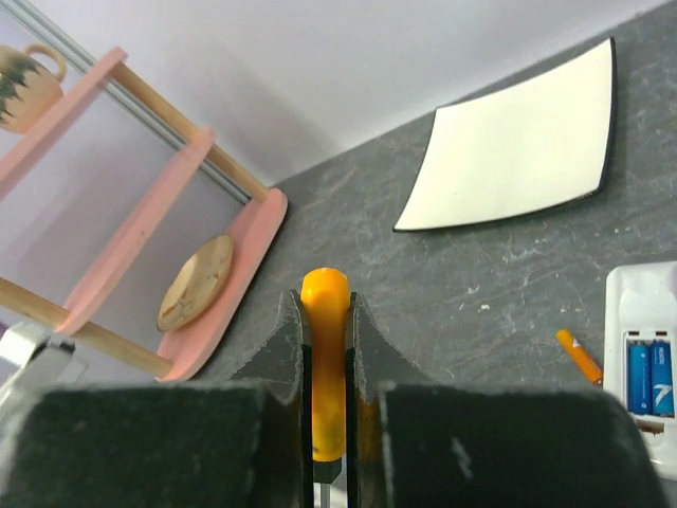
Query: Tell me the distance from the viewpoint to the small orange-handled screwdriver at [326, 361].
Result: 13 cm
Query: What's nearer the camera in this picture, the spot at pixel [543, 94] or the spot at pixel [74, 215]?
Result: The spot at pixel [543, 94]
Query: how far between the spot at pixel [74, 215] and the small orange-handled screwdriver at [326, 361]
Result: 78 cm
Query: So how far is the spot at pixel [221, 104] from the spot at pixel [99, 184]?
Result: 28 cm
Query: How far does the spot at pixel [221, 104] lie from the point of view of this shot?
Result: 80 cm
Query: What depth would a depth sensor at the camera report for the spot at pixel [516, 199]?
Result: 39 cm
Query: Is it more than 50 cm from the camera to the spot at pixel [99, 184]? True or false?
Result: True
